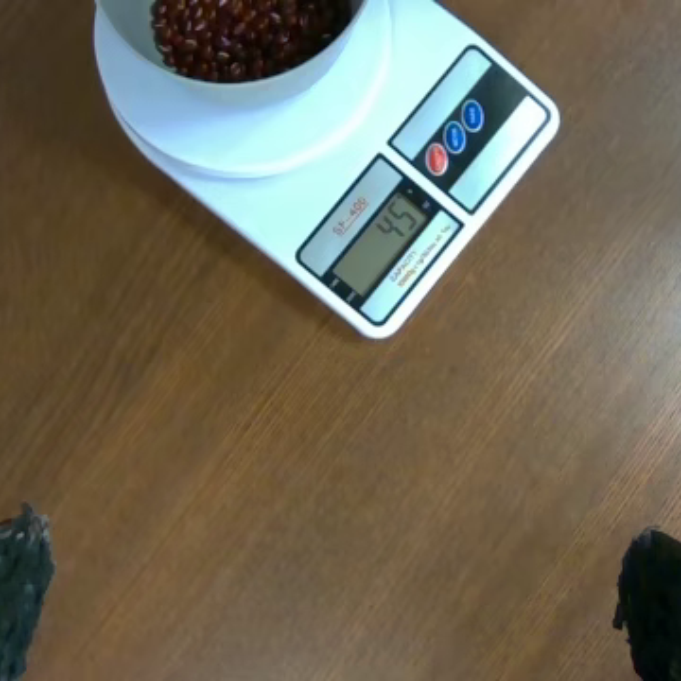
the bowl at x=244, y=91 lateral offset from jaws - left 1.6 in
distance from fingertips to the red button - 9.9 in
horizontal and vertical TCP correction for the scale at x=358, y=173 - right 0.3 in, up 0.5 in
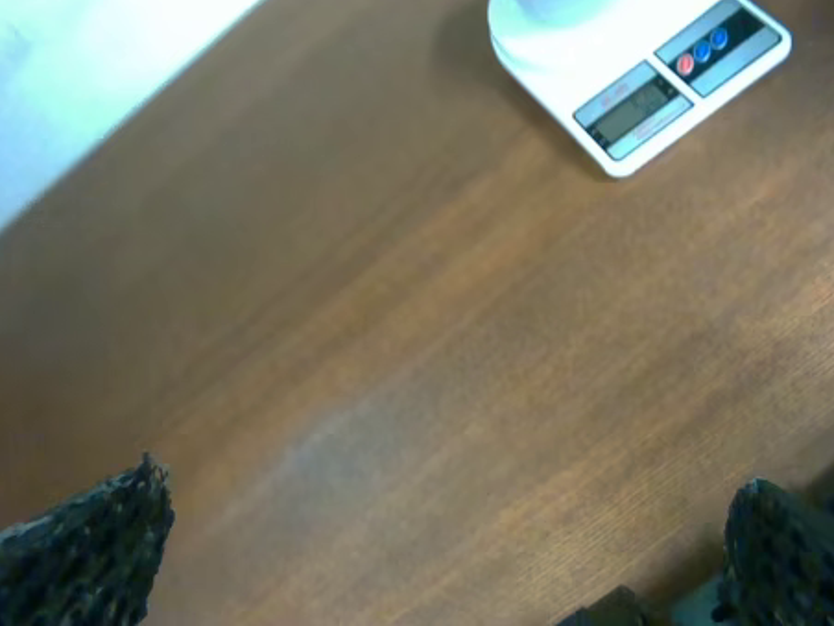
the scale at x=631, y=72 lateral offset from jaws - right 5.0 in
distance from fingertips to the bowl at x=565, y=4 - 16.2 in
